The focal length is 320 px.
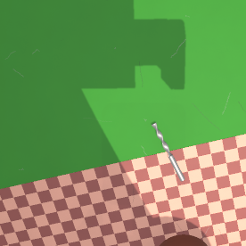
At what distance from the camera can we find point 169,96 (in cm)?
29.7

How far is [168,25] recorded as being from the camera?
0.933 feet

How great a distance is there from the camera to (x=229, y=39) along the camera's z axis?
281 mm

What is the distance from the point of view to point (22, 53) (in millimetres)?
303

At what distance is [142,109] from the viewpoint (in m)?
0.302
